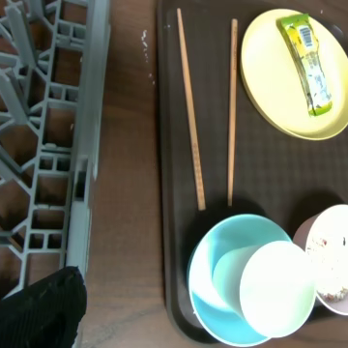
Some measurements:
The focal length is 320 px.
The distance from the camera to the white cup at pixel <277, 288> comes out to 9.9 in.
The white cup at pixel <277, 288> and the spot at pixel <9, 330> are 8.8 in apart.
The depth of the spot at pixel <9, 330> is 2.9 in.
